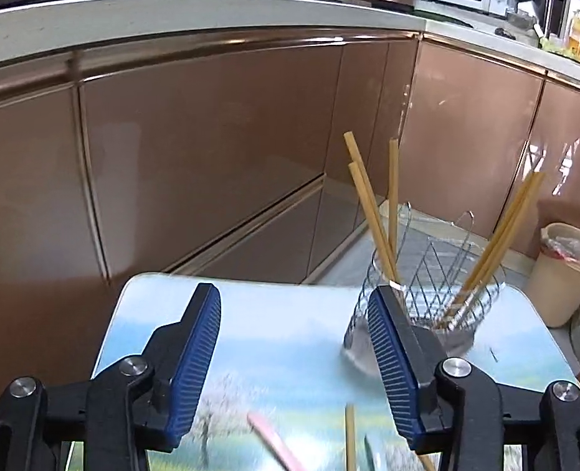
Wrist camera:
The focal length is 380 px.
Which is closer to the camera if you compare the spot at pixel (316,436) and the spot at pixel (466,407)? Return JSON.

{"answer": "spot at pixel (466,407)"}

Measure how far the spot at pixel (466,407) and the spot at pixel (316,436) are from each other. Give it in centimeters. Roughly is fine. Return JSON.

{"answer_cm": 31}

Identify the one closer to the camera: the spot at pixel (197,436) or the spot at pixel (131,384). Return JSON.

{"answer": "spot at pixel (131,384)"}

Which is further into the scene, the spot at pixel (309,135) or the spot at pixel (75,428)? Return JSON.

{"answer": "spot at pixel (309,135)"}

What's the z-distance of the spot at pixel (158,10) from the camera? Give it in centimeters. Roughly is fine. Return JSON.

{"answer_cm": 33}

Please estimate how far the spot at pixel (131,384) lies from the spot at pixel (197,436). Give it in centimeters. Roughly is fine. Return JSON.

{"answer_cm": 30}

